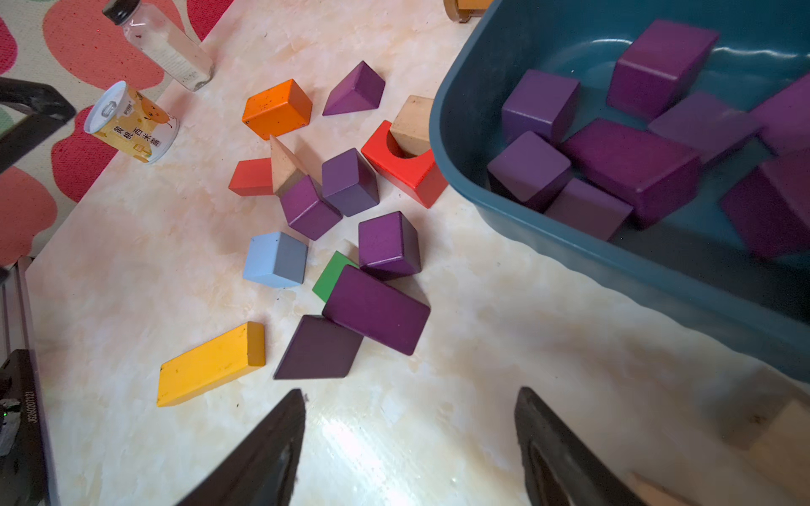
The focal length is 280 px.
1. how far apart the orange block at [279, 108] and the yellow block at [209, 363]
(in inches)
approx 8.2 in
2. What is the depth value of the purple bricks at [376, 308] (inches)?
It's about 6.3 in away.
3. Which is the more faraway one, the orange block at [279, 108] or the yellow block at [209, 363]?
The orange block lies farther out.
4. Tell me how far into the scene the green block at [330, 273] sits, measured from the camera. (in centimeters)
Depth: 19.2 cm.
